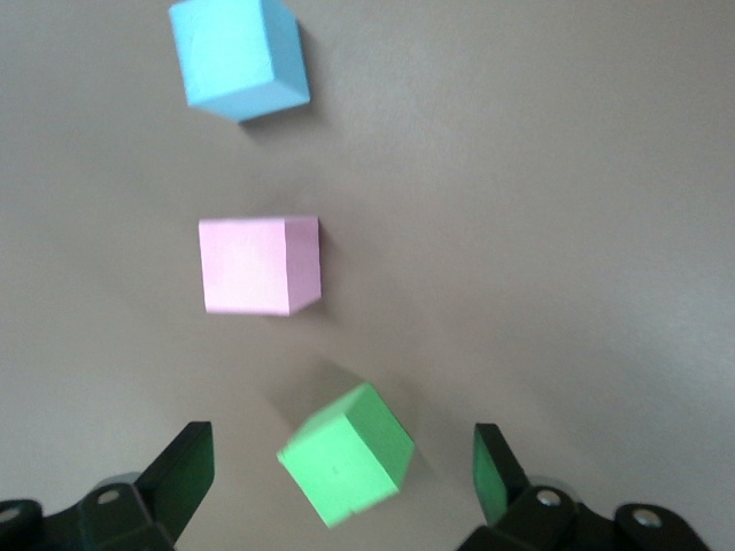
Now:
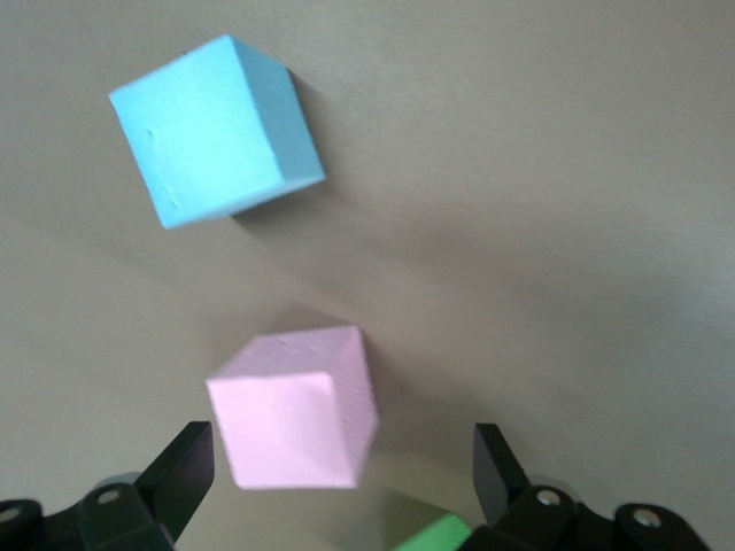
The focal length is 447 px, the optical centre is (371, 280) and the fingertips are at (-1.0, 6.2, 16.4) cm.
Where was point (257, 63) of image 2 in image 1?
[273, 6]
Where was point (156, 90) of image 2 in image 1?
[201, 9]
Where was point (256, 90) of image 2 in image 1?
[267, 20]
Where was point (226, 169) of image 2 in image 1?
[238, 66]
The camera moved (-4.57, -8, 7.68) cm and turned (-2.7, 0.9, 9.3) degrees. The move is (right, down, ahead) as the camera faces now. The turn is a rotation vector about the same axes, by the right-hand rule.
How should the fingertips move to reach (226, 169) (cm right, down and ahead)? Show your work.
Match in image 1: (238, 66)
Lens distortion: small
Without the rotation = (238, 66) rotated by (2.7, -0.9, -9.3) degrees = (192, 64)
Disparity in y = 64 - 169 = -105 px
Pixels from centre = 64 - 280 = -216 px
Depth = (focal length · move down - pixels from centre · move ahead) / disparity = (447 · (-8) - (-216) · 7.68) / (-105) = (-3576 - (-1658.88)) / (-105) = -1917.12 / (-105) = 18.3 cm
Right of the camera = (x - centre x) · depth / focal length = (226 - 371) · 18.3 / 447 = -5.9 cm
Down from the camera = (y - centre y) · depth / focal length = (169 - 280) · 18.3 / 447 = -4.5 cm
From the fingertips = (right, down, depth) - fingertips = (-5.9, -4.5, 18.3) - (-1.0, 6.2, 16.4) = (-4.9, -10.7, 1.9) cm
Between the fingers? no
